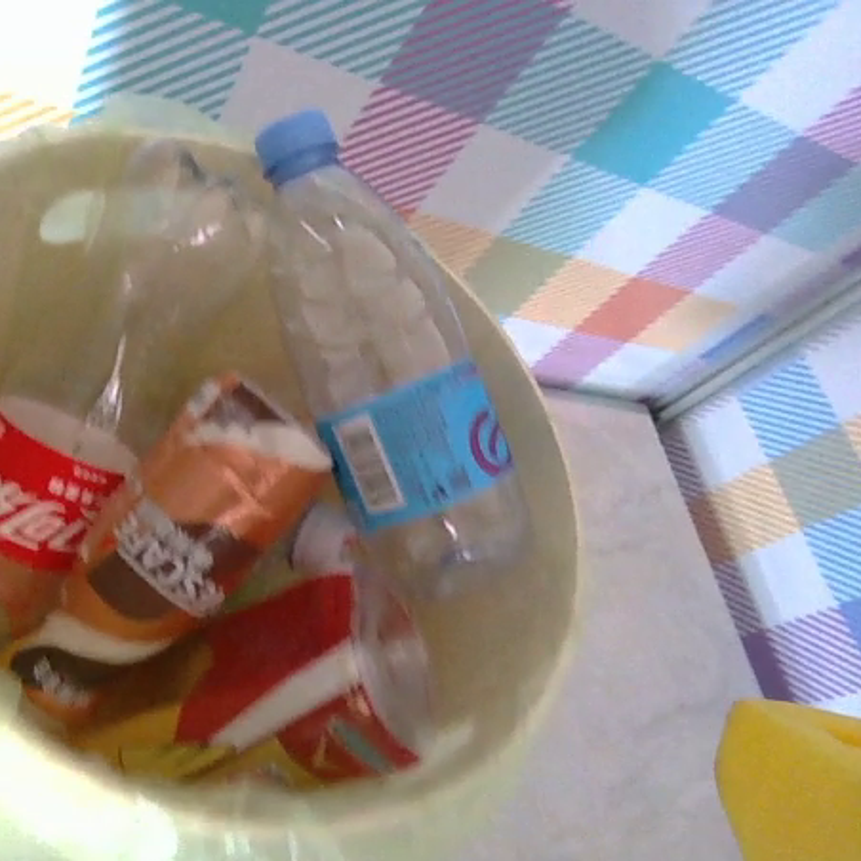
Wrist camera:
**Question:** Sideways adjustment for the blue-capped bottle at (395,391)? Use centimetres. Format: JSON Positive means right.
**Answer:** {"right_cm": 2.2}

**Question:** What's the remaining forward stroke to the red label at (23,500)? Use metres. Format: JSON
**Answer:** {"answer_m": 0.171}

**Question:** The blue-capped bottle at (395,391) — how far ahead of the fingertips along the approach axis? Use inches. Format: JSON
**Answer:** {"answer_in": 7.7}

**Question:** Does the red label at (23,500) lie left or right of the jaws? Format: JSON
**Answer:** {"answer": "left"}

